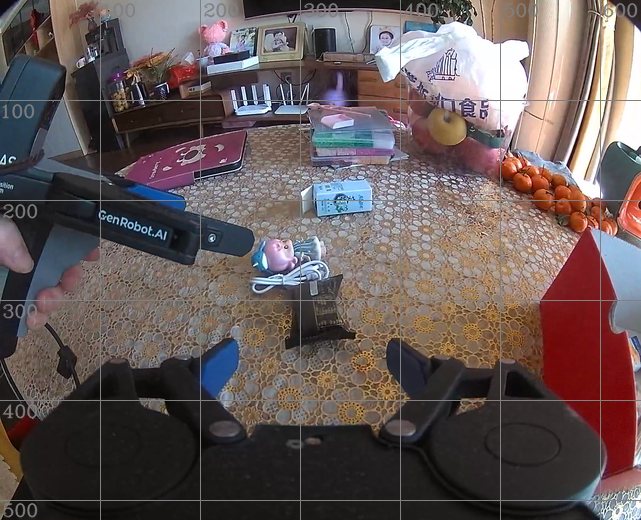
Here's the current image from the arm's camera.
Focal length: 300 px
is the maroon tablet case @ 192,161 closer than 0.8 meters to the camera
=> Yes
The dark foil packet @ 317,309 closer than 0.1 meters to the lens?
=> No
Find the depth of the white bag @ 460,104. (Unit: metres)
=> Close to 0.348 meters.
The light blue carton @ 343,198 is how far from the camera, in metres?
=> About 0.353 meters.
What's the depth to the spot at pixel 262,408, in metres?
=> The depth is 0.213 meters.
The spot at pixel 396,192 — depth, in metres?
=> The spot at pixel 396,192 sits about 0.401 meters away.
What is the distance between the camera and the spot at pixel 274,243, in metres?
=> It's 0.294 meters away.
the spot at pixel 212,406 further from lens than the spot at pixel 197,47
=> No
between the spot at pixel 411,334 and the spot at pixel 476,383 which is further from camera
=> The spot at pixel 411,334 is further away.
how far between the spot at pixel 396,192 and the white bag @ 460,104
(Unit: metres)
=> Just about 0.173 meters.
